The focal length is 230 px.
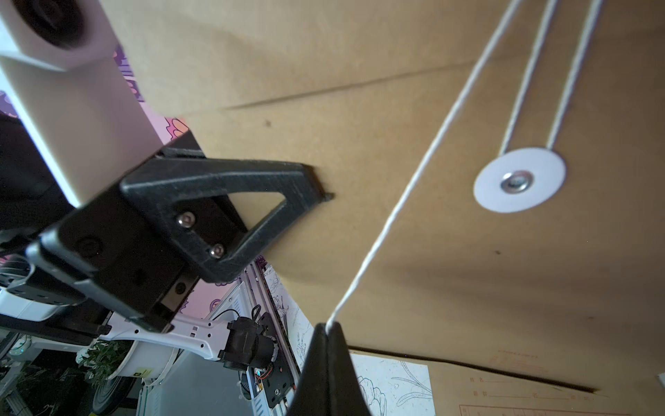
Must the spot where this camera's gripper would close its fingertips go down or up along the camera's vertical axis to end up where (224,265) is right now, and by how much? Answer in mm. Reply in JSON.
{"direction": "up", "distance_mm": 22}

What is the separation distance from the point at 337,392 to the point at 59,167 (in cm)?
13.0

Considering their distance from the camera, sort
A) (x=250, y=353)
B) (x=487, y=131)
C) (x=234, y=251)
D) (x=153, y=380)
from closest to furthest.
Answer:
(x=487, y=131) < (x=234, y=251) < (x=250, y=353) < (x=153, y=380)

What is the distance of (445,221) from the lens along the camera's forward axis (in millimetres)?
88

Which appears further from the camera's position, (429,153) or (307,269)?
(307,269)

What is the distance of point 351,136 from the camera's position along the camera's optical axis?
0.244 ft

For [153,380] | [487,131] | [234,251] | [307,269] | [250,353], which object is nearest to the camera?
[487,131]

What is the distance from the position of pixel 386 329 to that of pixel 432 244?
10.6 cm

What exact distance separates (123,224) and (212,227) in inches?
1.30

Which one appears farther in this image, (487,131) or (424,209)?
(424,209)

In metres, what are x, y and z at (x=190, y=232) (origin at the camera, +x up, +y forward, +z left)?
(-0.012, 0.106, 0.062)

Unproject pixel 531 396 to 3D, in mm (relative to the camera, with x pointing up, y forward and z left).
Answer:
(-229, 298, -261)

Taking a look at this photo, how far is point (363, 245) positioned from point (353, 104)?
64 mm

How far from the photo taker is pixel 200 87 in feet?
0.236

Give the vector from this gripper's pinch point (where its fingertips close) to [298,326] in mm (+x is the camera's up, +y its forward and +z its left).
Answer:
(-230, 480, 71)

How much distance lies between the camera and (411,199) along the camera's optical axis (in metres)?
0.085

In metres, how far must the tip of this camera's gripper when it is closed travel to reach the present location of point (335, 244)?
0.039

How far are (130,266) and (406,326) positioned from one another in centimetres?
16.4

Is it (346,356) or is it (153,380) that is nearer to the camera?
(346,356)

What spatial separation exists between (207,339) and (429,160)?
1.728 feet

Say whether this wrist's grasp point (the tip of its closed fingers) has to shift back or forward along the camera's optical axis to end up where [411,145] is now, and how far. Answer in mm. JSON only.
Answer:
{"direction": "back", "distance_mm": 24}

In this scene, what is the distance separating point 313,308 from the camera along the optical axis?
0.190m

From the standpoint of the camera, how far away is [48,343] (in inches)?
13.33

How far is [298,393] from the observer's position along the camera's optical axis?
0.207ft

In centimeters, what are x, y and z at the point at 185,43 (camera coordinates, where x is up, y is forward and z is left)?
(4.1, 6.4, 3.9)

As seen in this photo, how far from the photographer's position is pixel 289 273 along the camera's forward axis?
0.504ft

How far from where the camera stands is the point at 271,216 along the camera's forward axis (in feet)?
0.340
